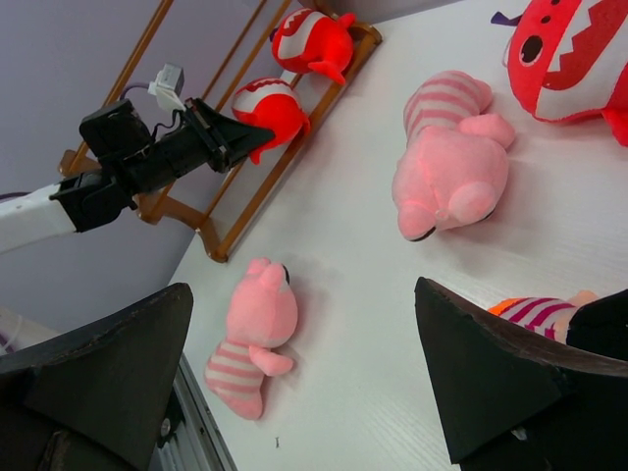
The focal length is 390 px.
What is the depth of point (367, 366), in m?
0.41
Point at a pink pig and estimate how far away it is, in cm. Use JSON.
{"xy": [452, 169], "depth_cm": 33.2}
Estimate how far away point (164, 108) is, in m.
0.55
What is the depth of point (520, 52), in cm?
32.6
